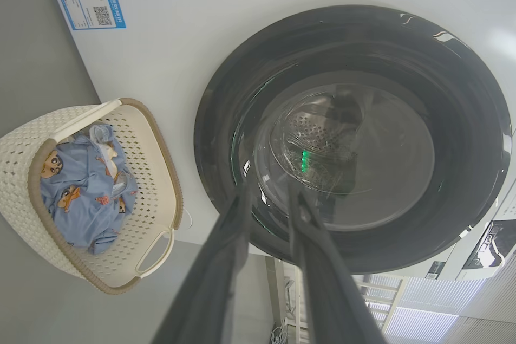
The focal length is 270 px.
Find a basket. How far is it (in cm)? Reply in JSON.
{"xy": [14, 156], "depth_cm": 29.6}
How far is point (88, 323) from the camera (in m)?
0.49
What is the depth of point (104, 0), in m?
0.37
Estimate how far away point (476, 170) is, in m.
0.36
